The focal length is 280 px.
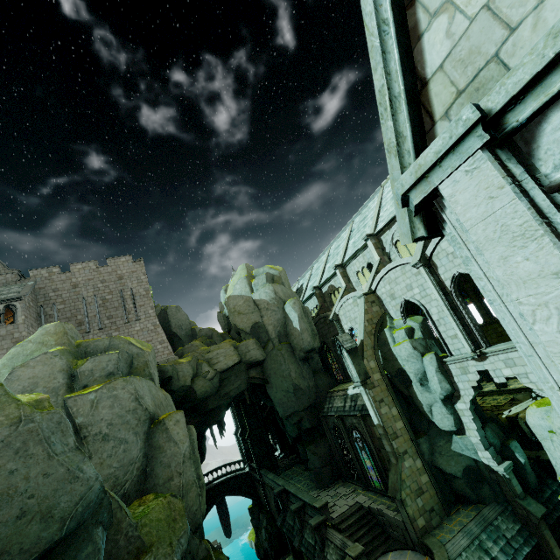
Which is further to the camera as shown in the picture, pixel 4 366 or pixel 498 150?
pixel 4 366

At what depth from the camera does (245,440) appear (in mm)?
42188

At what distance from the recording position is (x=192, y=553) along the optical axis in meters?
11.4

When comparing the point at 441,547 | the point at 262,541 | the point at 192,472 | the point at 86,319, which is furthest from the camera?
the point at 262,541

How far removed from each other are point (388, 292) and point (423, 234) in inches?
804

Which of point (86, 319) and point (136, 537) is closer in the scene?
point (136, 537)

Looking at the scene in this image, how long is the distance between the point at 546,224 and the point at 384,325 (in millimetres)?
21547

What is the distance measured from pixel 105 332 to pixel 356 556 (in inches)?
1009

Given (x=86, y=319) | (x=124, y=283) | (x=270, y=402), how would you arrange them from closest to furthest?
(x=86, y=319) → (x=124, y=283) → (x=270, y=402)

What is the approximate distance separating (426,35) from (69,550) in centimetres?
1237

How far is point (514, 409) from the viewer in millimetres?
25594

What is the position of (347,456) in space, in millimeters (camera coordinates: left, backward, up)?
(-6539, -27000, -17002)

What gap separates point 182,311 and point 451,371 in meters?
32.5

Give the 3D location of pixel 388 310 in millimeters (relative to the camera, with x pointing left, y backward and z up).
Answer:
(-8539, -22125, -2385)

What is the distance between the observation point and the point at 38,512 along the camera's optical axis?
673 cm

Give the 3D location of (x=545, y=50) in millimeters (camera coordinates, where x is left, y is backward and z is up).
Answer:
(-1448, -1526, 1252)

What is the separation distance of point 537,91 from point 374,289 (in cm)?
2215

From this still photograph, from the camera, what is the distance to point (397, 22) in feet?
8.05

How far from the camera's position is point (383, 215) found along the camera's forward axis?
26.3m

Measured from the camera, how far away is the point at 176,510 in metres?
11.0

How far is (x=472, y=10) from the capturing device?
2.08m

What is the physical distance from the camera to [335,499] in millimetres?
22766

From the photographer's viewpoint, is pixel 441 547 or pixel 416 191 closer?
pixel 416 191
